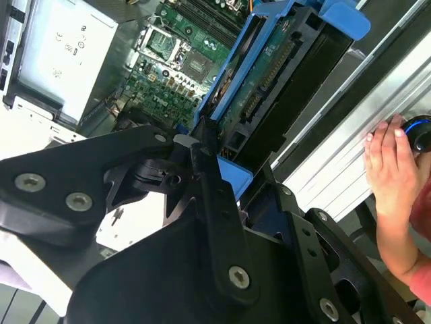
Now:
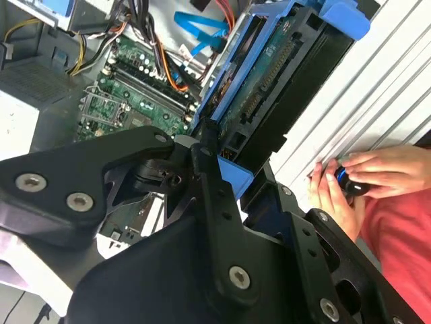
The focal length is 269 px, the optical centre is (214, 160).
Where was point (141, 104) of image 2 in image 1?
[205, 42]
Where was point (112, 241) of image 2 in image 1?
hidden
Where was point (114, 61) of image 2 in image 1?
out of view
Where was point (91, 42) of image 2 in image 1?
out of view
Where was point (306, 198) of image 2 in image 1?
[362, 158]
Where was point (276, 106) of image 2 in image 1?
moved
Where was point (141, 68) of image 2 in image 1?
out of view
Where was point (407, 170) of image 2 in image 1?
out of view
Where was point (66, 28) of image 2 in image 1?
out of view
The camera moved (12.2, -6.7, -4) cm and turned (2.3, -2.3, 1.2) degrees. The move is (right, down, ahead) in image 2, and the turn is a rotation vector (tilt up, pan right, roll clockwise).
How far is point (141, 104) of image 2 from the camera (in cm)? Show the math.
In image 1: (205, 42)
Lens distortion: small
Without the rotation = (205, 42) rotated by (-2.3, 2.3, -1.2) degrees = (214, 55)
Disparity in x = 214 − 141 = 73 px
Pixels from centre = 214 − 214 = 0 px
Depth = (focal length × move right − pixels from centre × move ahead) ÷ disparity = (269 × 12.2 − 0 × (-4)) ÷ 73 = (3281.8 − 0) ÷ 73 = 3281.8 ÷ 73 = 45.0 cm
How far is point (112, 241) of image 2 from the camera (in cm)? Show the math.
In image 1: hidden, so can't triangulate
Depth by eye ≈ 40.3 cm
